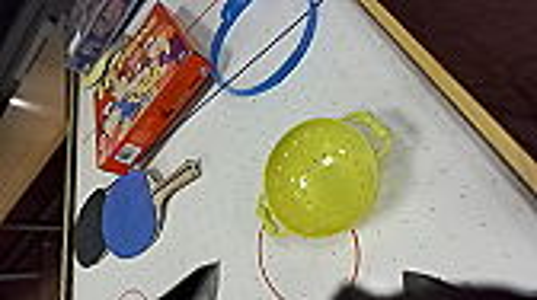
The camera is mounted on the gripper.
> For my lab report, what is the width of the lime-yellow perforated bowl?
4.4 inches
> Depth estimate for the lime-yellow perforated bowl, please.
12.3 inches
